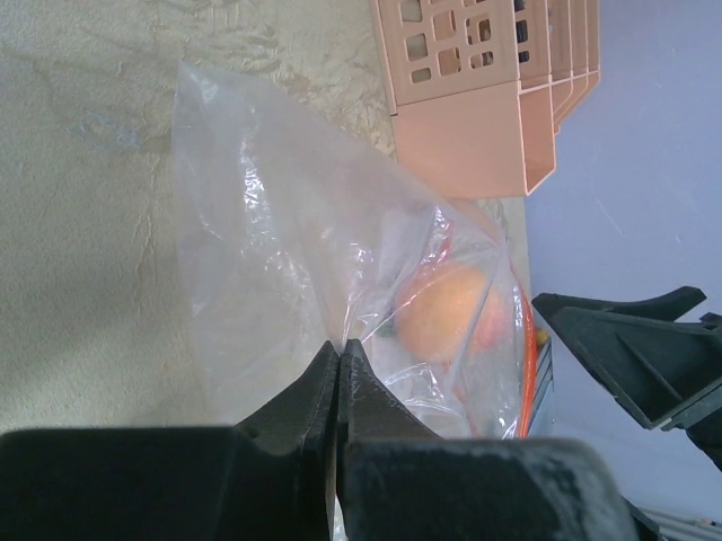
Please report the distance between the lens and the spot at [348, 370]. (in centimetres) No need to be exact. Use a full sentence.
Along the camera's viewing axis, the spot at [348, 370] is 11 centimetres out.

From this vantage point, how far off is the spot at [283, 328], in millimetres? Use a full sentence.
Along the camera's viewing axis, the spot at [283, 328] is 219 millimetres out.

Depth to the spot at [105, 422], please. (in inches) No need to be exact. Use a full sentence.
In this image, the depth of the spot at [105, 422] is roughly 6 inches.

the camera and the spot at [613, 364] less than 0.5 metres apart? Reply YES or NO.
YES.

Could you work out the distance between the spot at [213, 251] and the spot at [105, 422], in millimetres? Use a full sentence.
The distance from the spot at [213, 251] to the spot at [105, 422] is 77 millimetres.

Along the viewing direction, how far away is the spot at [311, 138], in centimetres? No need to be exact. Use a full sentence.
From where the picture was taken, the spot at [311, 138] is about 24 centimetres away.

